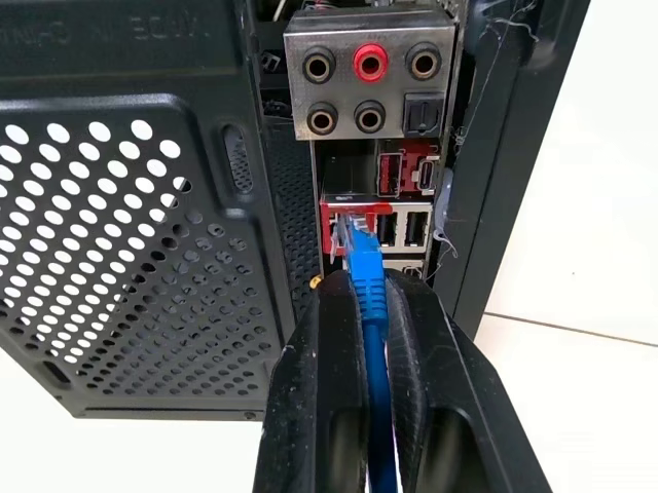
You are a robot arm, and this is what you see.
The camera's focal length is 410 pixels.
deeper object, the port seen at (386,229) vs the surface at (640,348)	the surface at (640,348)
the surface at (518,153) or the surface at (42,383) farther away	the surface at (42,383)
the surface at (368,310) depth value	0.085 meters
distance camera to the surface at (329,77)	0.093 meters
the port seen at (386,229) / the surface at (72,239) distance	0.095 meters
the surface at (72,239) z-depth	0.122 meters
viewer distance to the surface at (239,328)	0.151 meters
